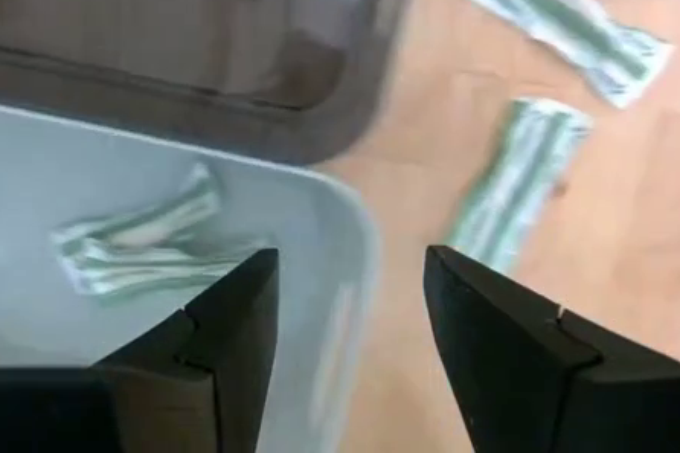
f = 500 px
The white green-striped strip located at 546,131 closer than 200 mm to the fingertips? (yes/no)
yes

